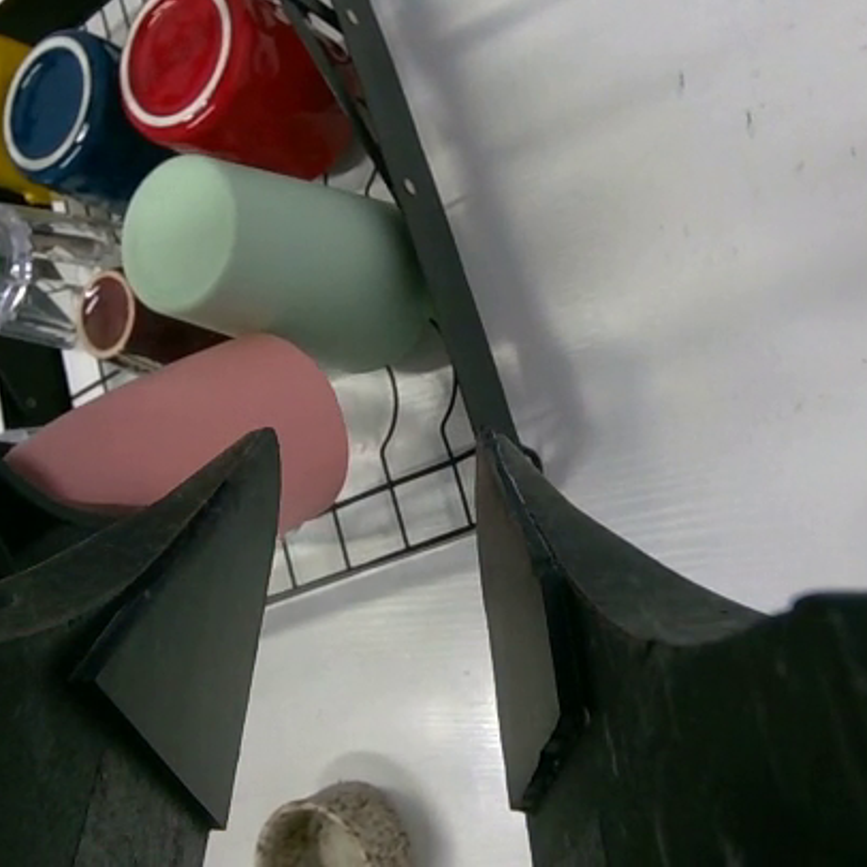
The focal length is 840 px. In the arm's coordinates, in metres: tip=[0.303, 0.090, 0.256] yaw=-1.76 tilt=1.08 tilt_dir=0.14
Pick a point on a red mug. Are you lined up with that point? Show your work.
Red mug: at (223, 82)
Where the gripper would land if lowered straight down: (700, 450)
Offset right in the image ≈ -0.168 m
Offset up in the image ≈ 0.159 m
Image right, in the arm's axes = (cos(yaw), sin(yaw)) = (cos(-1.76), sin(-1.76)) = (-0.188, -0.982)
Image up, in the arm's axes = (-sin(yaw), cos(yaw)) = (0.982, -0.188)
Move = offset right × image right + offset up × image up = -0.168 × (-0.188, -0.982) + 0.159 × (0.982, -0.188) = (0.188, 0.135) m
Goal = tip + move = (0.303, 0.090) + (0.188, 0.135) = (0.491, 0.225) m
Length of the move = √(0.188² + 0.135²) = 0.231 m
Lined up (within 0.02 m)? 0.231 ≥ 0.02, so no
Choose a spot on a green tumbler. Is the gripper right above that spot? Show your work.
Green tumbler: at (231, 248)
Where the gripper would land if lowered straight down: (700, 450)
Offset right in the image ≈ -0.124 m
Offset up in the image ≈ 0.071 m
Image right, in the arm's axes = (cos(yaw), sin(yaw)) = (cos(-1.76), sin(-1.76)) = (-0.188, -0.982)
Image up, in the arm's axes = (-sin(yaw), cos(yaw)) = (0.982, -0.188)
Move = offset right × image right + offset up × image up = -0.124 × (-0.188, -0.982) + 0.071 × (0.982, -0.188) = (0.093, 0.108) m
Goal = tip + move = (0.303, 0.090) + (0.093, 0.108) = (0.396, 0.198) m
Length of the move = √(0.093² + 0.108²) = 0.143 m
Lined up (within 0.02 m)? 0.143 ≥ 0.02, so no
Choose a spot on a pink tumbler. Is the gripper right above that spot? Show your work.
Pink tumbler: at (137, 440)
Where the gripper would land if lowered straight down: (700, 450)
Offset right in the image ≈ -0.124 m
Offset up in the image ≈ 0.003 m
Image right, in the arm's axes = (cos(yaw), sin(yaw)) = (cos(-1.76), sin(-1.76)) = (-0.188, -0.982)
Image up, in the arm's axes = (-sin(yaw), cos(yaw)) = (0.982, -0.188)
Move = offset right × image right + offset up × image up = -0.124 × (-0.188, -0.982) + 0.003 × (0.982, -0.188) = (0.026, 0.121) m
Goal = tip + move = (0.303, 0.090) + (0.026, 0.121) = (0.329, 0.211) m
Length of the move = √(0.026² + 0.121²) = 0.124 m
Lined up (within 0.02 m)? 0.124 ≥ 0.02, so no
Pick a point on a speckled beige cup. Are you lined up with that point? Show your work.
Speckled beige cup: at (347, 825)
Where the gripper would land if lowered straight down: (700, 450)
Offset right in the image ≈ -0.158 m
Offset up in the image ≈ -0.175 m
Image right, in the arm's axes = (cos(yaw), sin(yaw)) = (cos(-1.76), sin(-1.76)) = (-0.188, -0.982)
Image up, in the arm's axes = (-sin(yaw), cos(yaw)) = (0.982, -0.188)
Move = offset right × image right + offset up × image up = -0.158 × (-0.188, -0.982) + (-0.175) × (0.982, -0.188) = (-0.142, 0.188) m
Goal = tip + move = (0.303, 0.090) + (-0.142, 0.188) = (0.161, 0.278) m
Length of the move = √((-0.142)² + 0.188²) = 0.236 m
Lined up (within 0.02 m)? 0.236 ≥ 0.02, so no
